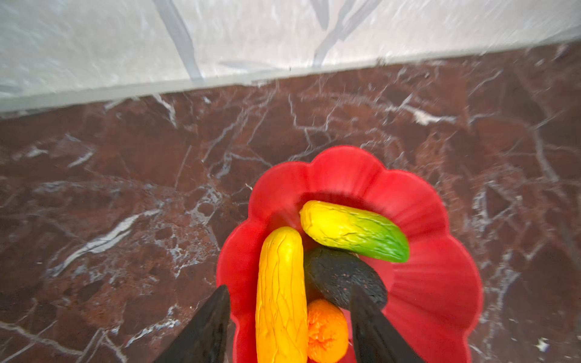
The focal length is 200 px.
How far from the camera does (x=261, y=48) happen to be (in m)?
0.313

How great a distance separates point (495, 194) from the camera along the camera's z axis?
0.286m

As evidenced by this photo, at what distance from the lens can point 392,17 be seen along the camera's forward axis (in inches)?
12.08

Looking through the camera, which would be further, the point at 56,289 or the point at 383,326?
the point at 56,289

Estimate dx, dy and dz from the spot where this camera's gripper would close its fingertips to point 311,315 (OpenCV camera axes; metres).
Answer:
(0.023, 0.073, 0.106)

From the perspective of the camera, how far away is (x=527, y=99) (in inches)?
13.34

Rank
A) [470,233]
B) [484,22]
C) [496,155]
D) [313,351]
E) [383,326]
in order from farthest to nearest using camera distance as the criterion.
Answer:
1. [484,22]
2. [496,155]
3. [470,233]
4. [313,351]
5. [383,326]

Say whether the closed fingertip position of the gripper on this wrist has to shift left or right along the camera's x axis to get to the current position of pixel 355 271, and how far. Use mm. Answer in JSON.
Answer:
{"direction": "right", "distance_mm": 65}

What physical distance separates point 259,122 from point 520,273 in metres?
0.388

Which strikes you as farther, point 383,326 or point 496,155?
point 496,155

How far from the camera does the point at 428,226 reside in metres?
0.228

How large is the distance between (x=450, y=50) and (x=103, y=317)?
24.77 inches

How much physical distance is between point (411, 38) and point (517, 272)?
1.168 ft

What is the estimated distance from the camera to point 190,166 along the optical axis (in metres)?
0.273

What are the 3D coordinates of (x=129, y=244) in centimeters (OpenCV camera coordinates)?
(-19.0, 7.1, 24.2)

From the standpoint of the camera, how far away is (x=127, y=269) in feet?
0.769

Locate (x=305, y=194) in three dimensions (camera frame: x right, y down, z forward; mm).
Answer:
(19, 16, 249)

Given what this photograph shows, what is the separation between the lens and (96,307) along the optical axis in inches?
8.74

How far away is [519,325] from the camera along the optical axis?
9.45 inches

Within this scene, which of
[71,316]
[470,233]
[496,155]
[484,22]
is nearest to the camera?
[71,316]

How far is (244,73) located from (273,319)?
1.048ft

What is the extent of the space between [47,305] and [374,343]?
0.337m

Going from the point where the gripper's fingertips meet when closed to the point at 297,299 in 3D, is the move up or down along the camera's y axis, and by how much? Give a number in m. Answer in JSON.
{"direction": "down", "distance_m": 0.053}

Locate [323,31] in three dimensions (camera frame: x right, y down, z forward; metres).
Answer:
(0.051, -0.210, 0.307)

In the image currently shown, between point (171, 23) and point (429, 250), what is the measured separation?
404 millimetres

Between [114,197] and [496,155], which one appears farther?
[496,155]

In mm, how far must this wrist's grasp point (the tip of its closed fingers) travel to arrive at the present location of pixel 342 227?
133
